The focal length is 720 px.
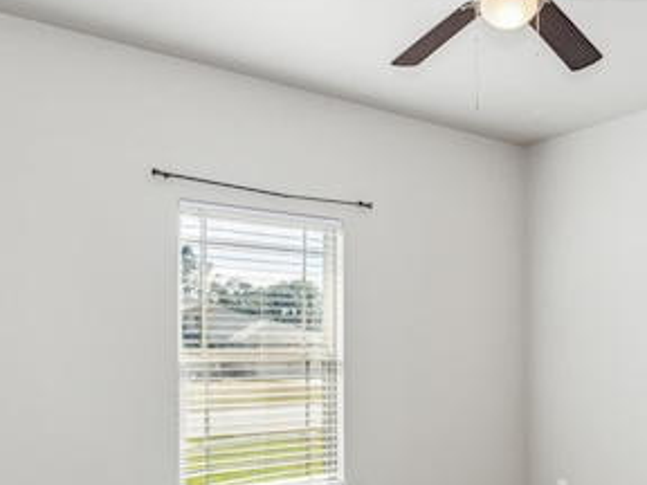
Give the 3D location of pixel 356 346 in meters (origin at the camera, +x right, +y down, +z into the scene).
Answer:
(0.19, 0.57, 3.91)

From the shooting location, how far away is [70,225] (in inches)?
131

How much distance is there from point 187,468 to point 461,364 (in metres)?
1.69

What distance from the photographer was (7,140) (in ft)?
10.7

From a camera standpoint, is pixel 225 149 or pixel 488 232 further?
pixel 488 232

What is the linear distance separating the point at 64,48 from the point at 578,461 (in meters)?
3.37

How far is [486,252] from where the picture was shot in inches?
174

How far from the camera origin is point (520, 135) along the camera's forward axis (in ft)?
14.6

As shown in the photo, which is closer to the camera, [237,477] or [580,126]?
[237,477]

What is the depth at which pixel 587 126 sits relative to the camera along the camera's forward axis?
13.8 feet

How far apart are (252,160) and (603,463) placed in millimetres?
2556

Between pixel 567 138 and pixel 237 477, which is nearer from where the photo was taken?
pixel 237 477

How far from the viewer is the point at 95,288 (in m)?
3.33

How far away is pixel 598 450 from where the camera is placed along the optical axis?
389cm

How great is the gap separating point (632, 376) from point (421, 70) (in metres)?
2.00

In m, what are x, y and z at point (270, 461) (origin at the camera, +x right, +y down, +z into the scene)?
(-0.26, 1.11, 3.63)

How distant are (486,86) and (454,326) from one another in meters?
1.41

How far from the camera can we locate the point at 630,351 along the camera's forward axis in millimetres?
3771

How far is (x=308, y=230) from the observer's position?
12.7 ft

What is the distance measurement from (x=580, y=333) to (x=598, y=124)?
124cm

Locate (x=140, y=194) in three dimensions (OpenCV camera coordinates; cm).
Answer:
(-78, -19, 347)
